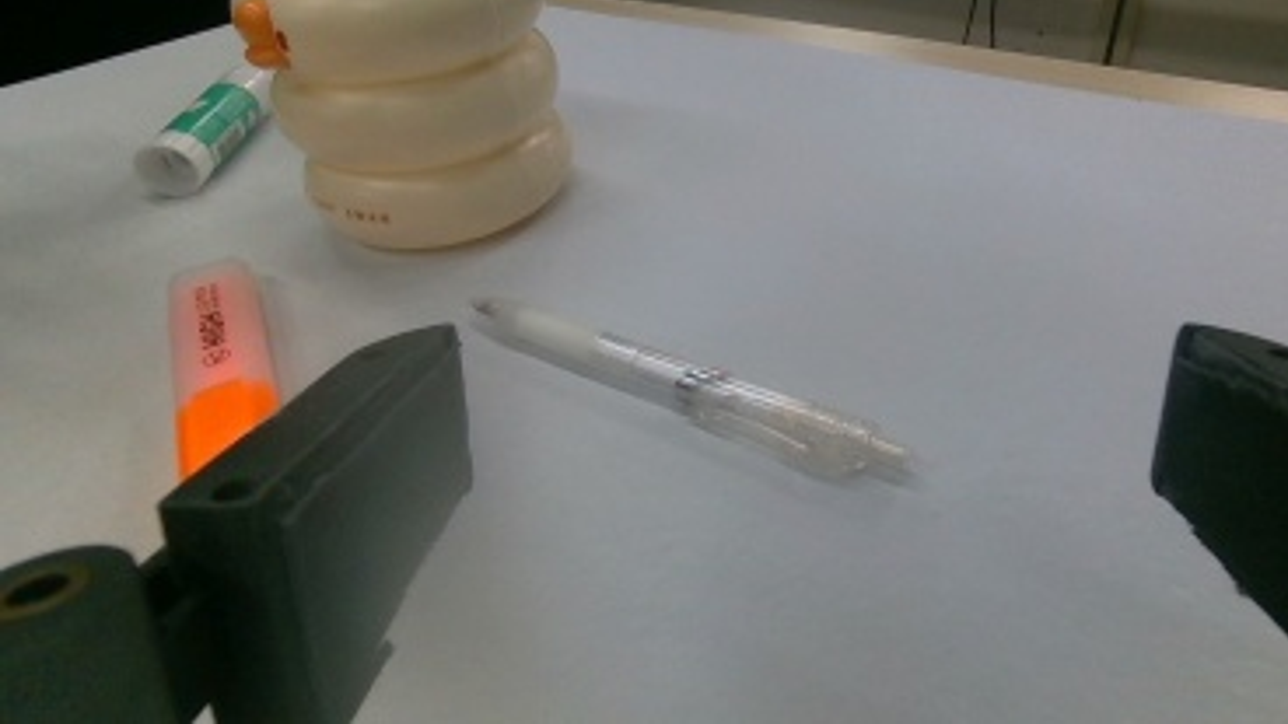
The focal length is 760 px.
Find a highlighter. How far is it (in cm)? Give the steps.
Location: (225, 379)
Edge pixels: (172, 370), (270, 364)
Size in the image = √((270 - 172)² + (370 - 364)²) = 98 px
Real size ≈ 2.8 cm
Distance = focal length × real size / size in the image = 760 × 2.8 / 98 = 21.7 cm
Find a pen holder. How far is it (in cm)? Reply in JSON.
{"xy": [390, 12], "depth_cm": 22.9}
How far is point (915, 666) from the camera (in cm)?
15.1
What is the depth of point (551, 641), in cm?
15.9
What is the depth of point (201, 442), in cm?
19.0
